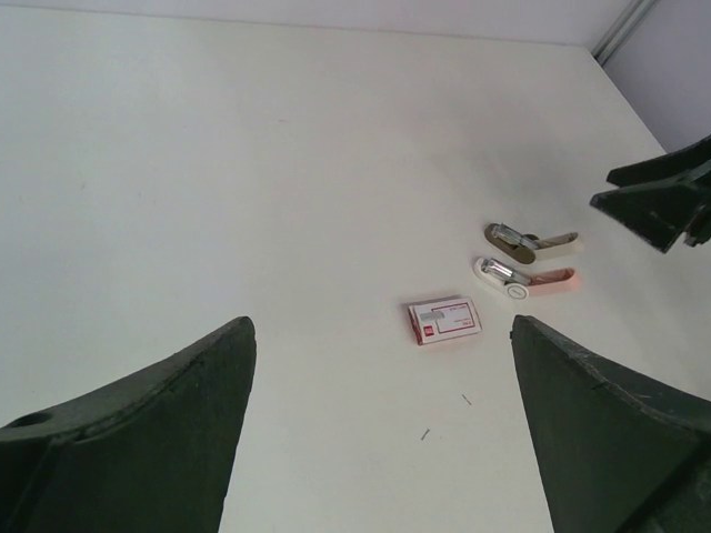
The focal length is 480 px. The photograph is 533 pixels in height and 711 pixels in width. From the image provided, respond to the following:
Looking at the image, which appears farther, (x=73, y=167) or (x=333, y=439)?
(x=73, y=167)

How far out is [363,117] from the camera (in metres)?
0.607

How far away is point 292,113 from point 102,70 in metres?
0.201

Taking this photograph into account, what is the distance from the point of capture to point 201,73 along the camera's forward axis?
565 mm

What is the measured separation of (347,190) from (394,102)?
17.8cm

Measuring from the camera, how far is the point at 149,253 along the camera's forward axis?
0.436 meters

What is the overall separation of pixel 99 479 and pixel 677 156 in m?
0.519

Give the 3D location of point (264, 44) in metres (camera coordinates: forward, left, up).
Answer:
(0.623, 0.115, 0.283)

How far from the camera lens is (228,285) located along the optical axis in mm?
441

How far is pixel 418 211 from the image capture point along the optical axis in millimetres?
550

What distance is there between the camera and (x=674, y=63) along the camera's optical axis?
79.7 cm

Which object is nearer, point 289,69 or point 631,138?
point 289,69

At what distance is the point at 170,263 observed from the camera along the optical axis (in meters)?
0.437

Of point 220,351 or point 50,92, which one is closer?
point 220,351

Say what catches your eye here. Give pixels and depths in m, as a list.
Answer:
- box (443, 321): 0.470 m

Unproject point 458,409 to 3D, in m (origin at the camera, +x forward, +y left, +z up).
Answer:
(0.441, -0.096, -0.134)

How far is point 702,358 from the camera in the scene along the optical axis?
1.844ft

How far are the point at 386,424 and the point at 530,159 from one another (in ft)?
1.438
